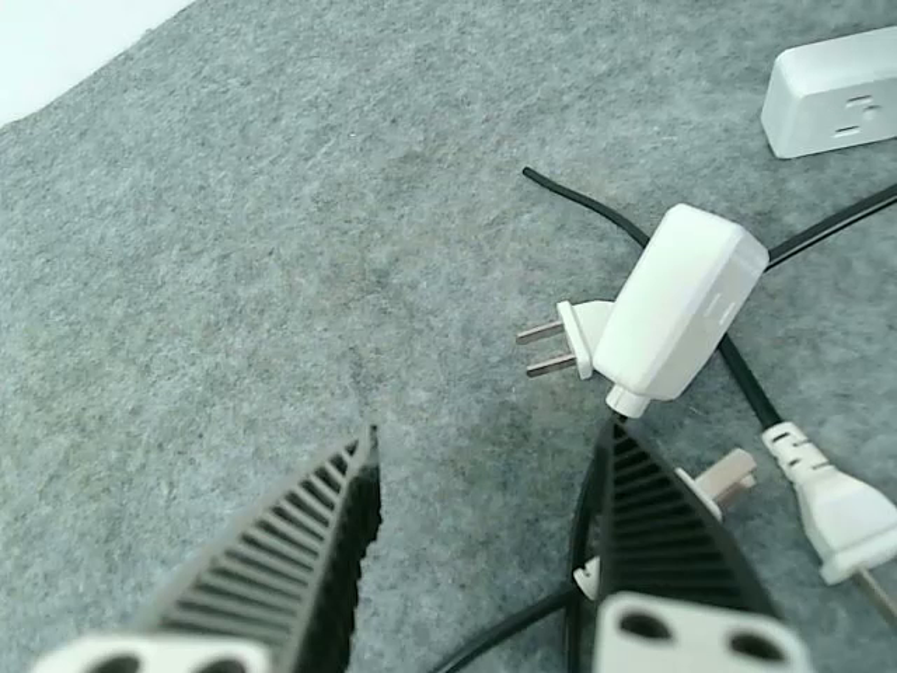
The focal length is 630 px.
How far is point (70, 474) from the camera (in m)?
0.246
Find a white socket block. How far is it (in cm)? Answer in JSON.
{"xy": [837, 104], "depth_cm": 18.7}
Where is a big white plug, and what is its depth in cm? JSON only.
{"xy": [681, 310], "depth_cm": 15.7}
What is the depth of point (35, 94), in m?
0.378
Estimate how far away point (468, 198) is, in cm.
24.4
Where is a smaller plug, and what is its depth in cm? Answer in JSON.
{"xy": [829, 508], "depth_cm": 15.2}
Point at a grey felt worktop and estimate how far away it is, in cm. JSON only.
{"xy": [212, 212], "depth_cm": 28.8}
